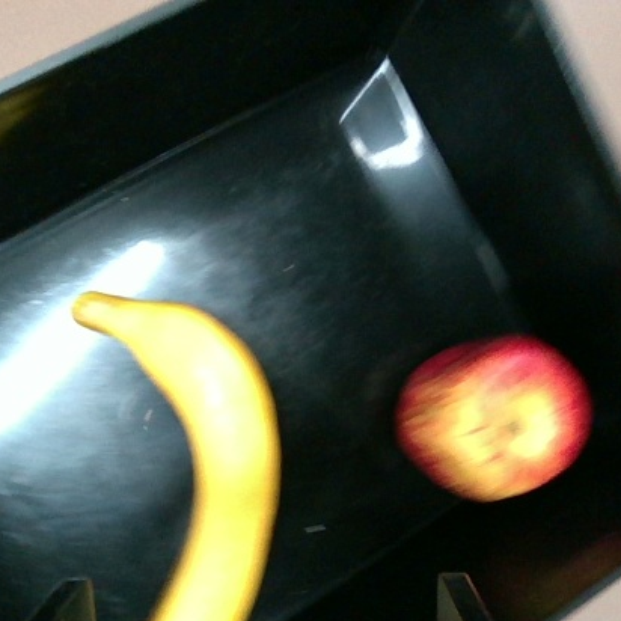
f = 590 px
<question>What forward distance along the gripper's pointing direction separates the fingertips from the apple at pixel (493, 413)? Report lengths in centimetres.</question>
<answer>7.2 cm</answer>
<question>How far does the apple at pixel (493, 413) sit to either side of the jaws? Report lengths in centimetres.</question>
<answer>8.5 cm right</answer>
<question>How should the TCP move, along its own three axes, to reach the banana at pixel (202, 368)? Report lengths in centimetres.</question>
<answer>3.3 cm left, 5.5 cm up, 8.5 cm forward</answer>
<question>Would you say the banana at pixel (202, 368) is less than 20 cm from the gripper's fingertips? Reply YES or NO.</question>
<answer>YES</answer>
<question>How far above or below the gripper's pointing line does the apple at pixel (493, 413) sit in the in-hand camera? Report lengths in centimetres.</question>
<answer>3.8 cm up</answer>
